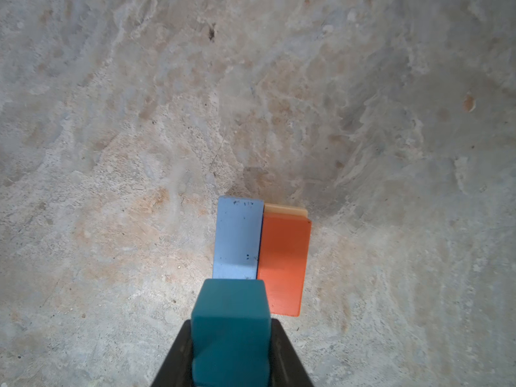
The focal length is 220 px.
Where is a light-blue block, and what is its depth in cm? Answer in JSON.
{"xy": [240, 213], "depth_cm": 13.8}
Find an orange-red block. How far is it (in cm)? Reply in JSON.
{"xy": [285, 234], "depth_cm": 13.7}
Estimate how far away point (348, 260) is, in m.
0.163
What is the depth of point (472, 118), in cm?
14.3
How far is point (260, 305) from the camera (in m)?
0.083
